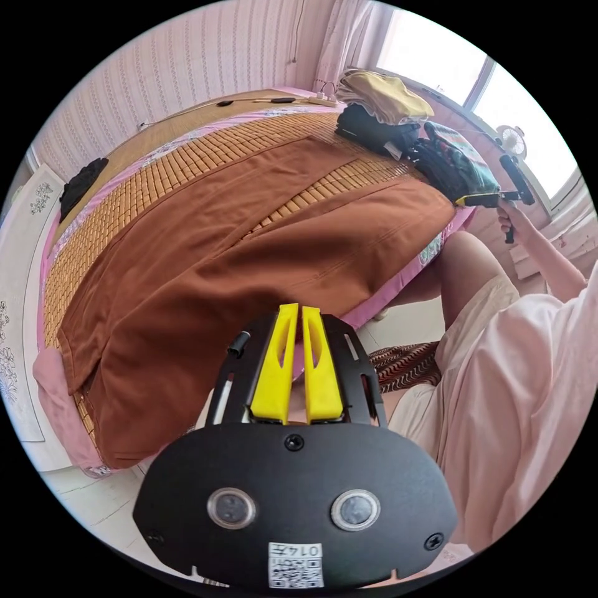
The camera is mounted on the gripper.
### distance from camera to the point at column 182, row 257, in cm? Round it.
30 centimeters

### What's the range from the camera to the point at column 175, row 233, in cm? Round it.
33 centimeters

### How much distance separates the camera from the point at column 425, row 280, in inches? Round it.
21 inches

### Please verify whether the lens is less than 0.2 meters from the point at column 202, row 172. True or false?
false

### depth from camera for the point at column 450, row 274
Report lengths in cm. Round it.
39 centimeters

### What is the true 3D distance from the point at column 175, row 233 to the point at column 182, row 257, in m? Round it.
0.09 meters

